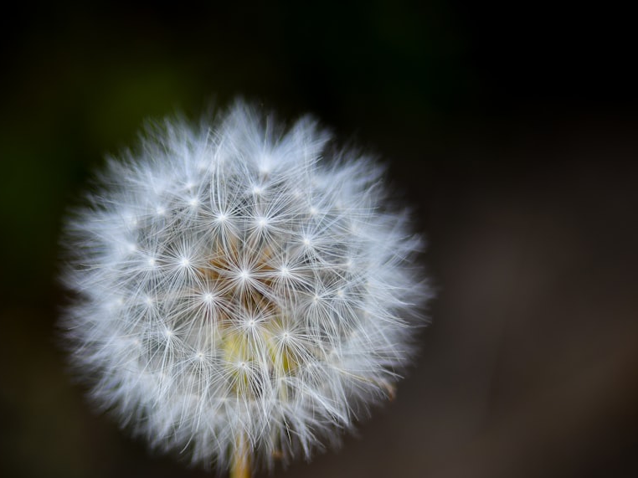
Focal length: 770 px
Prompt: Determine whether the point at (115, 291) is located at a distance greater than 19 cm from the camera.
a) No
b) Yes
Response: a

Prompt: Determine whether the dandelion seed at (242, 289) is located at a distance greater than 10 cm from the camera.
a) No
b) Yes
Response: a

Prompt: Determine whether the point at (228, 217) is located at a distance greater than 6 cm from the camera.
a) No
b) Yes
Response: b

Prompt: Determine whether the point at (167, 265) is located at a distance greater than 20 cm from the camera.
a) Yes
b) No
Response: b

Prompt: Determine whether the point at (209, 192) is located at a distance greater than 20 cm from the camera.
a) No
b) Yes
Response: a

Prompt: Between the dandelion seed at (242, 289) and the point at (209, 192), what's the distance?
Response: 1.3 cm

